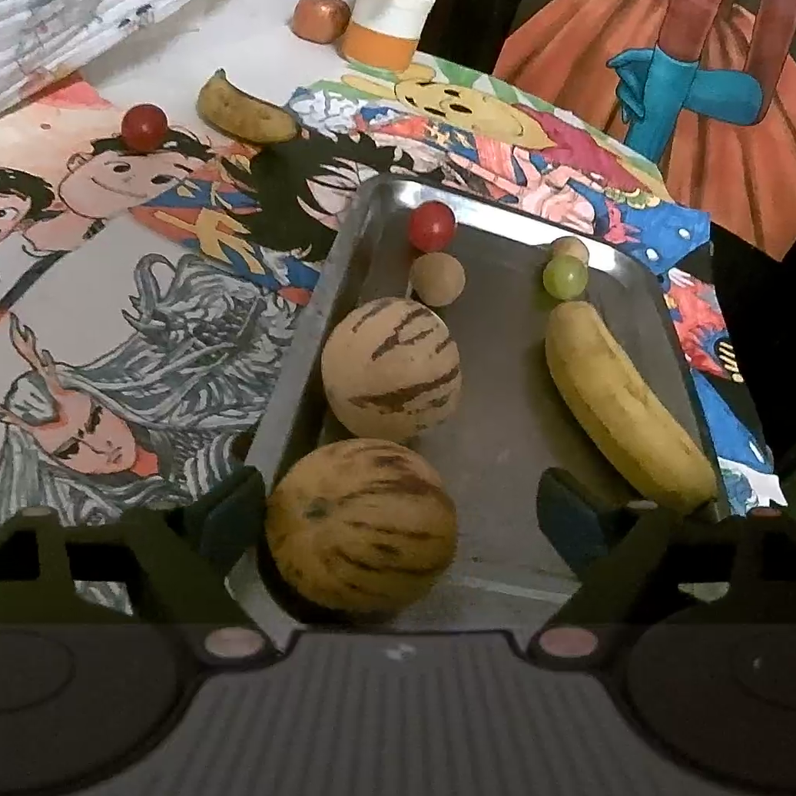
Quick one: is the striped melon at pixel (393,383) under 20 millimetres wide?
No.
